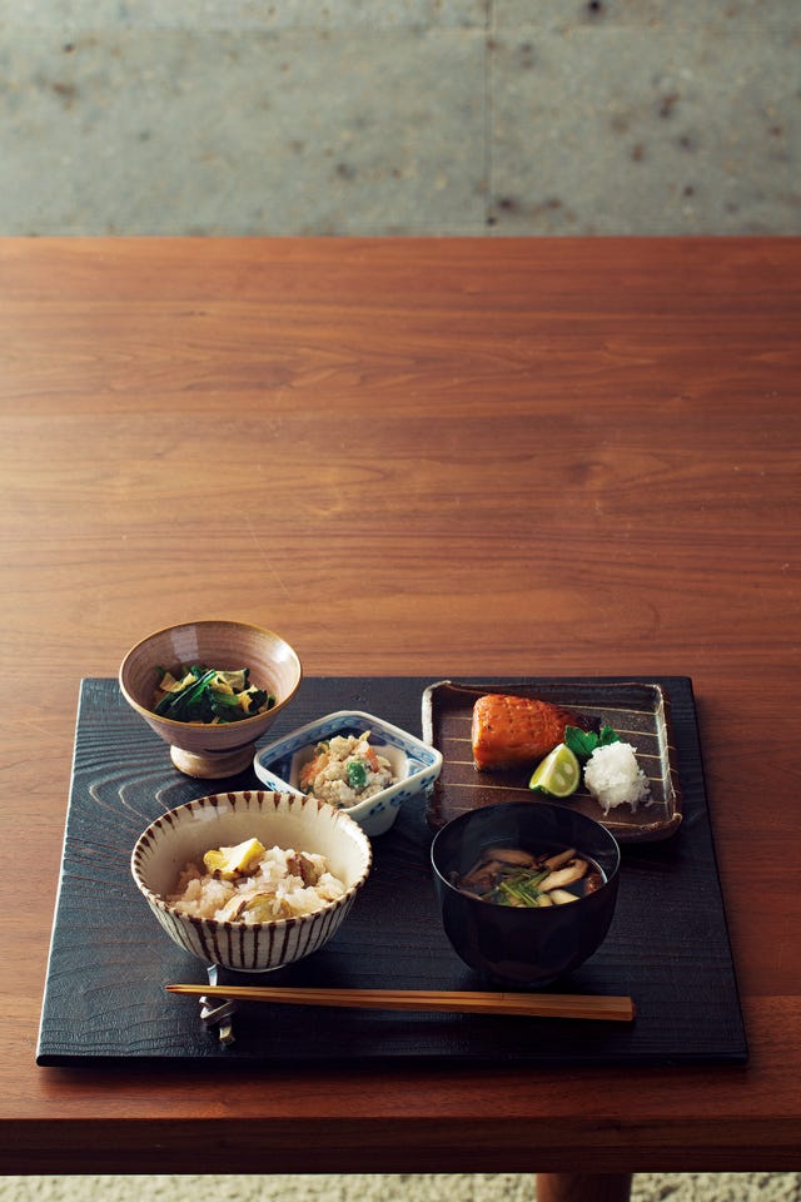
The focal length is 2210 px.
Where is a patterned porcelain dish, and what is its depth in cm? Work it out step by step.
Location: (234, 830)
Endpoints: (134, 878), (369, 865)
Apparent span = √((369 − 134)² + (878 − 865)²) = 235 px
Real span ≈ 11.9 cm
Distance = focal length × real span / apparent span = 2210 × 11.9 / 235 = 111.9 cm
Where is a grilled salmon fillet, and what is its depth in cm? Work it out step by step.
Location: (516, 730)
Endpoints: (471, 738), (581, 718)
Apparent span = √((581 − 471)² + (738 − 718)²) = 112 px
Real span ≈ 6.2 cm
Distance = focal length × real span / apparent span = 2210 × 6.2 / 112 = 122.3 cm
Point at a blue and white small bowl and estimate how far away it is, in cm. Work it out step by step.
Location: (383, 740)
Endpoints: (260, 750), (438, 775)
Apparent span = √((438 − 260)² + (775 − 750)²) = 180 px
Real span ≈ 9.8 cm
Distance = focal length × real span / apparent span = 2210 × 9.8 / 180 = 120.3 cm
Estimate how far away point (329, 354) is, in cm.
161.4
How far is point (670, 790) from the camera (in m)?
1.213
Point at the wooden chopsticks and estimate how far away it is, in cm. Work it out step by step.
Location: (426, 1001)
Endpoints: (167, 989), (632, 1008)
Apparent span = √((632 − 167)² + (1008 − 989)²) = 465 px
Real span ≈ 22.8 cm
Distance = focal length × real span / apparent span = 2210 × 22.8 / 465 = 108.4 cm
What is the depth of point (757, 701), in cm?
130.2
